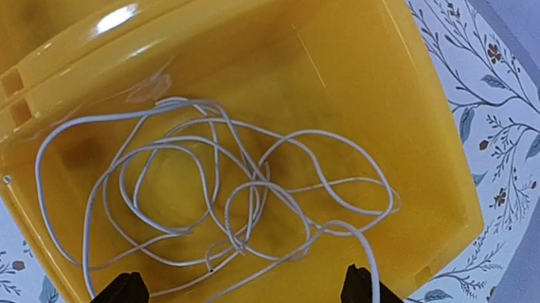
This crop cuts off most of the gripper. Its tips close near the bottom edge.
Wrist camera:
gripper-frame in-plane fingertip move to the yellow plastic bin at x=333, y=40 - 0.04 m to the right, 0.06 m up
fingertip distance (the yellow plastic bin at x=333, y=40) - 0.11 m
